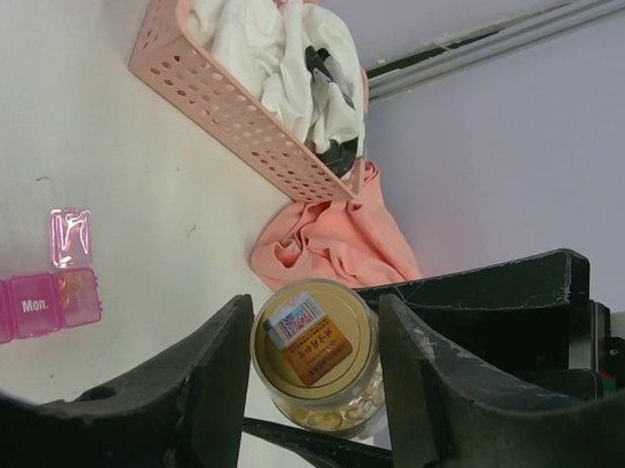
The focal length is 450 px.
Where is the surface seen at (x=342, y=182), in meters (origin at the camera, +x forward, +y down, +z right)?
(0.516, -0.059, 0.035)

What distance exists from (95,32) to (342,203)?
1.072 feet

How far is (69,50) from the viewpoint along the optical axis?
1.159ft

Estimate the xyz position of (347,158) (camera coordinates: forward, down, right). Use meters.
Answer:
(0.539, -0.090, 0.042)

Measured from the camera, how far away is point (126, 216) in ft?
1.211

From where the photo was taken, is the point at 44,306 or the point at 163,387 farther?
the point at 44,306

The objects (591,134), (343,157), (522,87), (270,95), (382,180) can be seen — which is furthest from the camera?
(382,180)

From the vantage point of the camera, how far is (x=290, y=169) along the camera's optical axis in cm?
50.4

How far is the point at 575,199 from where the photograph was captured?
2.088ft

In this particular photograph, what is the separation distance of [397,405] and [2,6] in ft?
1.232

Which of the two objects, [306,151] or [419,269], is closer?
[306,151]

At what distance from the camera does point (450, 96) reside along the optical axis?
2.612ft

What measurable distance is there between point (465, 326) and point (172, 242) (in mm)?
294

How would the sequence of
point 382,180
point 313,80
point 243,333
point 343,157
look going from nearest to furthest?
1. point 243,333
2. point 313,80
3. point 343,157
4. point 382,180

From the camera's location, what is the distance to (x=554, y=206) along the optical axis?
650 millimetres

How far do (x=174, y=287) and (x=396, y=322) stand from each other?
317mm

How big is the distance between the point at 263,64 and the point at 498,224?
435mm

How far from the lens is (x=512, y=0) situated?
70.2cm

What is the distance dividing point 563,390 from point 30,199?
33.1cm

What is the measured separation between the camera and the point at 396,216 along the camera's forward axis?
79.1cm

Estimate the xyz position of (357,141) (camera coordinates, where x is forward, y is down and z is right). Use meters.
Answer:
(0.542, -0.112, 0.055)

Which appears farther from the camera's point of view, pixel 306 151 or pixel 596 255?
pixel 596 255

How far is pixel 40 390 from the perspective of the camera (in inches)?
11.46
